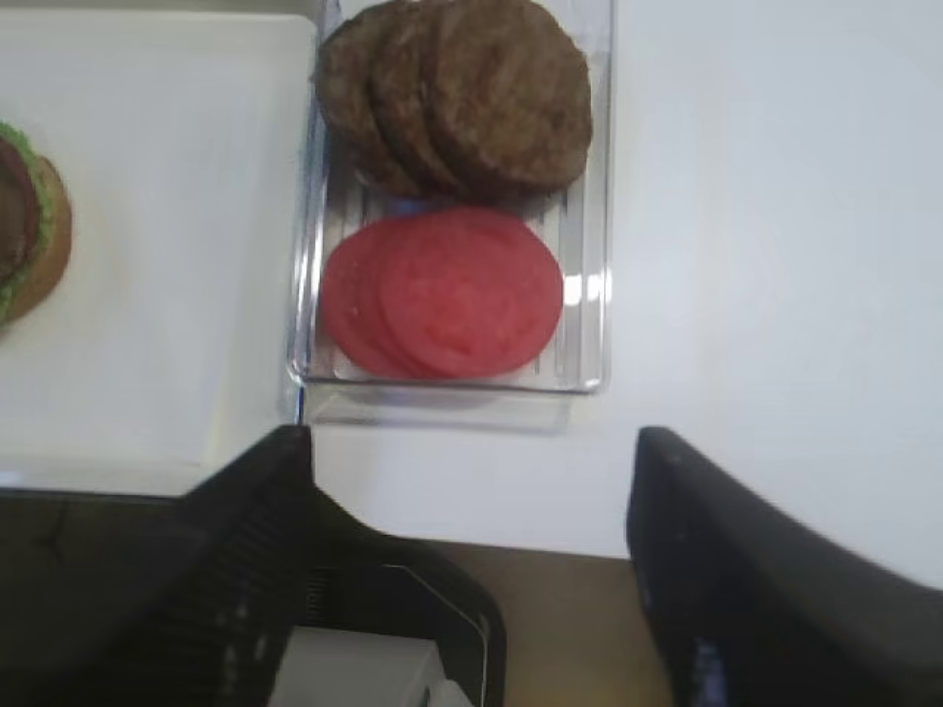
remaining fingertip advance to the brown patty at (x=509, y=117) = 23 cm
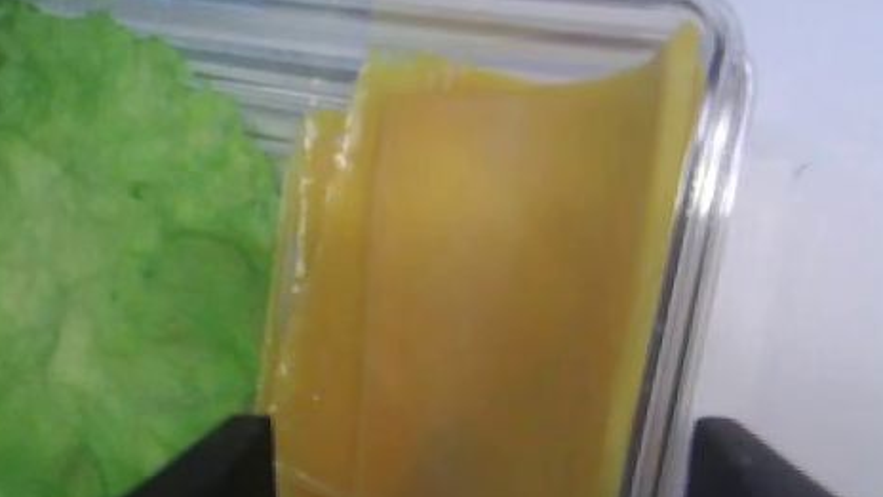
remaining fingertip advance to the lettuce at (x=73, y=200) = 10 cm
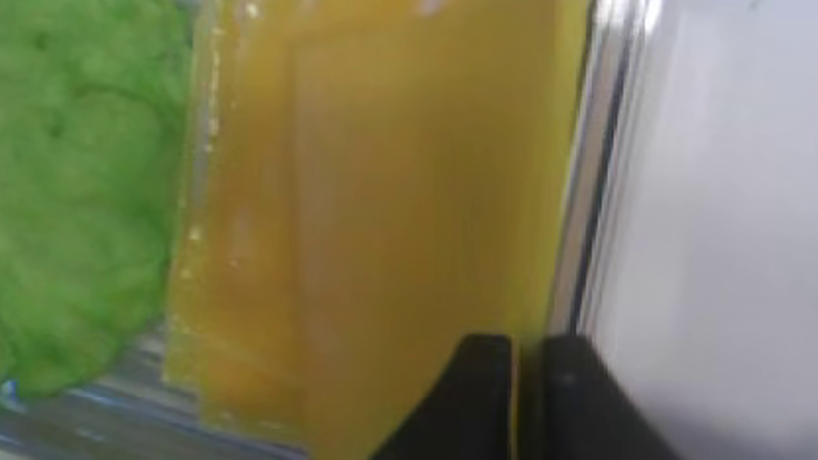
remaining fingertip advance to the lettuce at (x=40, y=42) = 9 cm
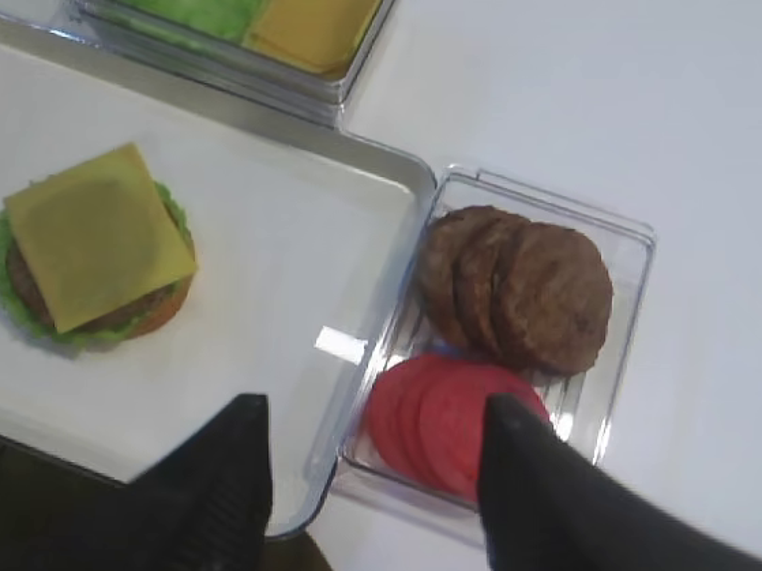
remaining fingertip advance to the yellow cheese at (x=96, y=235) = 27 cm
